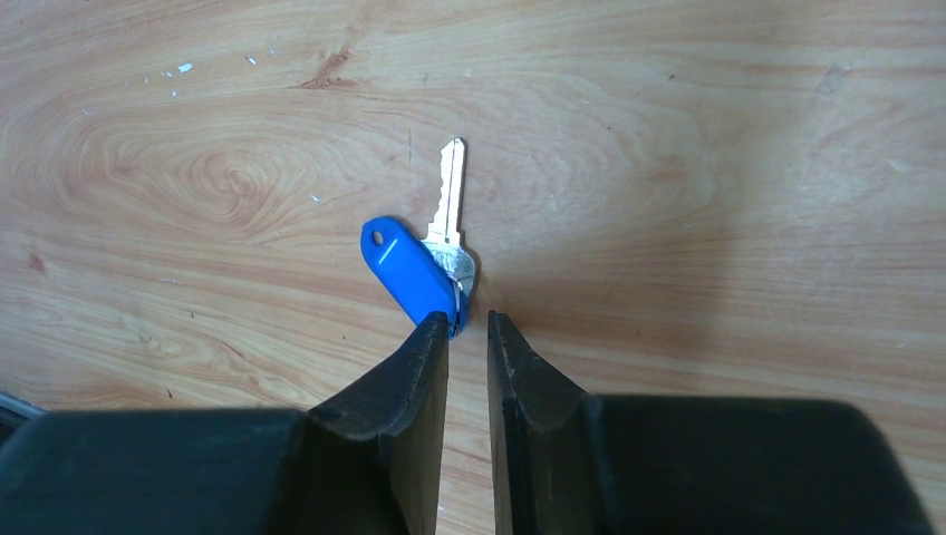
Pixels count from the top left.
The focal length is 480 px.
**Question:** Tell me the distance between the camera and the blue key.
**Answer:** ~15.6 cm.

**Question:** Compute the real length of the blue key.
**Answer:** ~4.8 cm.

